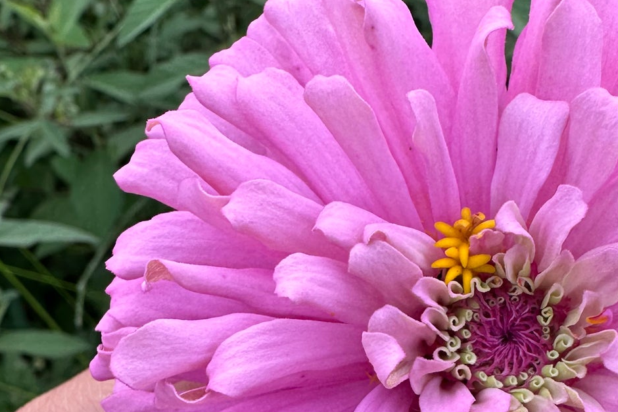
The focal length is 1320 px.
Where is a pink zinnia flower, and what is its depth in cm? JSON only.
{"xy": [493, 349], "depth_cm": 20.0}
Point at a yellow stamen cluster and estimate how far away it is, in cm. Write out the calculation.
Location: (461, 248)
Edge pixels: (464, 292), (468, 207)
Apparent size = √((468 − 464)² + (292 − 207)²) = 85 px
Actual size ≈ 1.3 cm
Distance from the camera = focal length × actual size ÷ apparent size = 1320 × 1.3 ÷ 85 = 20.2 cm
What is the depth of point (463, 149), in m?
0.19
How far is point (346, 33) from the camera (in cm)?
19.0
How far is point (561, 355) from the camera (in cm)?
19.9
